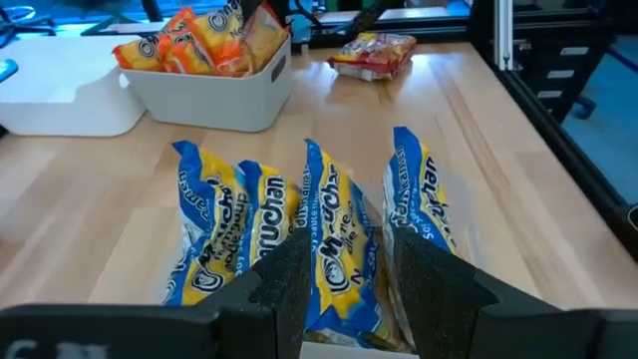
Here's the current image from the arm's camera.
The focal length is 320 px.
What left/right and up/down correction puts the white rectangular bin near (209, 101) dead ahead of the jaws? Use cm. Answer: Left by 14.8 centimetres, up by 1.5 centimetres.
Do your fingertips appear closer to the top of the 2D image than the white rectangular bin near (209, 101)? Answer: No.
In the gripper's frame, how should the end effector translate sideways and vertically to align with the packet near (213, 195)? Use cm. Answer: Left by 7.8 centimetres, down by 2.2 centimetres.
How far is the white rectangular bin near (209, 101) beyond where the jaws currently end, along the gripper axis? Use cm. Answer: 30.6 centimetres.
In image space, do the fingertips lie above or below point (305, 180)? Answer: Below.
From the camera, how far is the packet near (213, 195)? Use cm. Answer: 20.3 centimetres.
